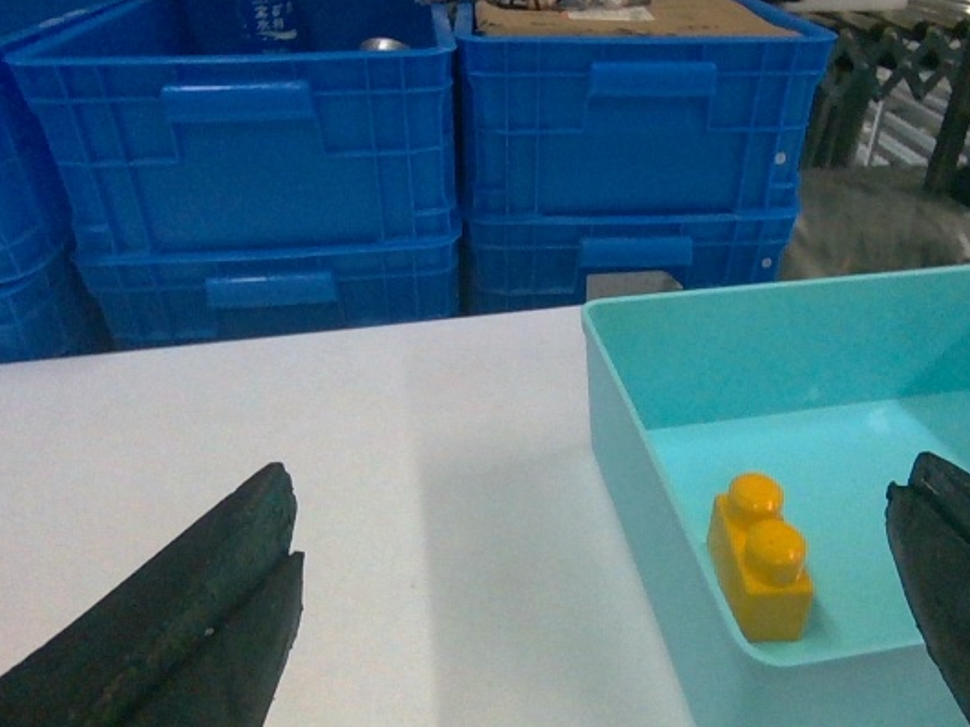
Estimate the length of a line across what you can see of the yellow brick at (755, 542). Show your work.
Actual span: about 7.7 cm
Edges: (734, 478), (788, 639)
Apparent span = sqrt((788 - 734)^2 + (639 - 478)^2) = 170 px
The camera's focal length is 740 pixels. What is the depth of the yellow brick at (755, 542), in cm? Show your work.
Depth = focal length * actual span / apparent span = 740 * 7.7 / 170 = 33.5 cm
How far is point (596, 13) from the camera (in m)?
0.763
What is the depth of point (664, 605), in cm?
33.8
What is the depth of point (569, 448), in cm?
47.4
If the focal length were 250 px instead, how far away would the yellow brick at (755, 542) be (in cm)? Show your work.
Depth = focal length * actual span / apparent span = 250 * 7.7 / 170 = 11.3 cm
